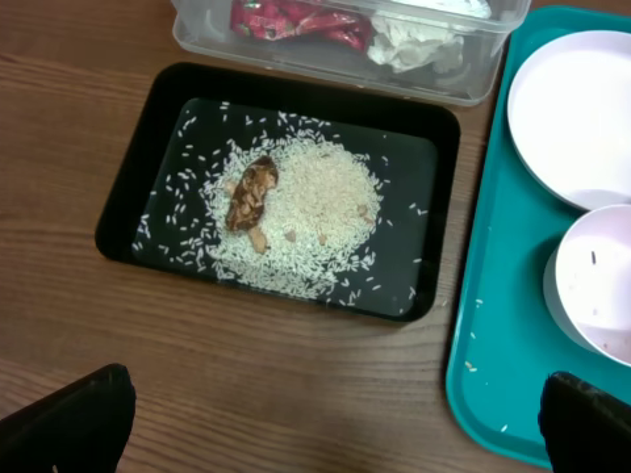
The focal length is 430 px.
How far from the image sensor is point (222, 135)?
1.316 feet

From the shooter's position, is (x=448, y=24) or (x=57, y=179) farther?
(x=57, y=179)

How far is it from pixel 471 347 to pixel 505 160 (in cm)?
16.8

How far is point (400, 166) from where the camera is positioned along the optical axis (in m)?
0.379

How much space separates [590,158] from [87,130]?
1.526 feet

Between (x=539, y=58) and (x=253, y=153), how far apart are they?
27.6 centimetres

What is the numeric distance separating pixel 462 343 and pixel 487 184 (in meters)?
0.136

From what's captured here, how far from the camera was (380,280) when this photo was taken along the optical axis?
0.353 metres

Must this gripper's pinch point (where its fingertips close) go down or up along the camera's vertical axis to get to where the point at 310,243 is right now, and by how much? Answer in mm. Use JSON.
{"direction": "up", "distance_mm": 28}

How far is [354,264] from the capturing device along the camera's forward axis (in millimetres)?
357

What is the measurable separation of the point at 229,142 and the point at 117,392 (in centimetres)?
33.2

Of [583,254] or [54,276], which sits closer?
[583,254]

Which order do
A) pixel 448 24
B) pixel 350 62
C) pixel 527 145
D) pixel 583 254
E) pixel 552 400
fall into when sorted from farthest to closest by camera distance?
pixel 350 62 → pixel 527 145 → pixel 583 254 → pixel 448 24 → pixel 552 400

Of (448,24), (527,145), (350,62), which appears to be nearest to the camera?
(448,24)

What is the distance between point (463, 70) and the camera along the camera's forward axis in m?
0.376

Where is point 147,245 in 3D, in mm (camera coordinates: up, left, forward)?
(-8, 145, 378)

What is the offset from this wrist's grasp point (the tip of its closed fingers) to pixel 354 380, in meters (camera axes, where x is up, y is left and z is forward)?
(-0.079, -0.026, 0.238)

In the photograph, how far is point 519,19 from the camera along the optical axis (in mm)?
297

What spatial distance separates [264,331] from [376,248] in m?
0.115

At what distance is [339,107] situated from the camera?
0.384 m

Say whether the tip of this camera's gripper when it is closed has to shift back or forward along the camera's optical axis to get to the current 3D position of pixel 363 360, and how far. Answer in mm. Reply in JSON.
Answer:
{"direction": "forward", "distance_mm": 242}

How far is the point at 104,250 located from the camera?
0.354 m

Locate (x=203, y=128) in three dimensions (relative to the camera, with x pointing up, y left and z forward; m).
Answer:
(0.101, 0.104, 0.406)

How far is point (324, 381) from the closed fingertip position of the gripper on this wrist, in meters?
0.253

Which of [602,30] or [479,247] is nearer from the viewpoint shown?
[479,247]

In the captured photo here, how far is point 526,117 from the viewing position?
14.69 inches

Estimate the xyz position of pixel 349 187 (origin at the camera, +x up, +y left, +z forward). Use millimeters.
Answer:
(43, -30, 376)
